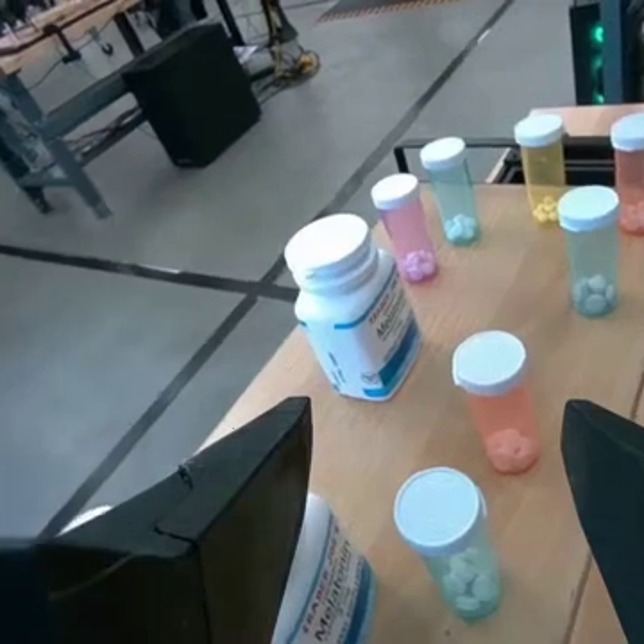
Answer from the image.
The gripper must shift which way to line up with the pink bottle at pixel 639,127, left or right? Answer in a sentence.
The lateral correction needed for the pink bottle at pixel 639,127 is to the right.
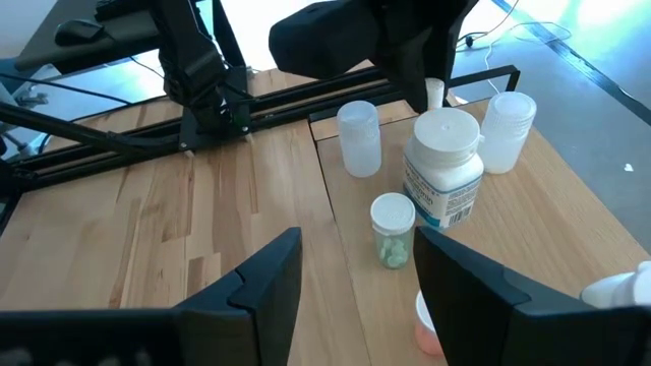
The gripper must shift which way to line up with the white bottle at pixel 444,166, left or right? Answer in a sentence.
The lateral correction needed for the white bottle at pixel 444,166 is to the right.
